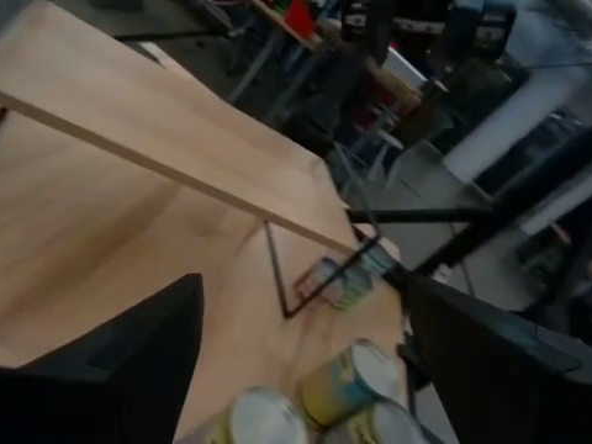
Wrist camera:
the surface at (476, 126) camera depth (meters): 4.065
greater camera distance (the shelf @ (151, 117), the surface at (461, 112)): surface at (461, 112)
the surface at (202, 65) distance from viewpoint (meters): 3.475
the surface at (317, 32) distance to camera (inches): 118.4
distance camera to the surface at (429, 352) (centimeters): 9.6
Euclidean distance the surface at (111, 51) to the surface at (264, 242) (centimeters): 34.1
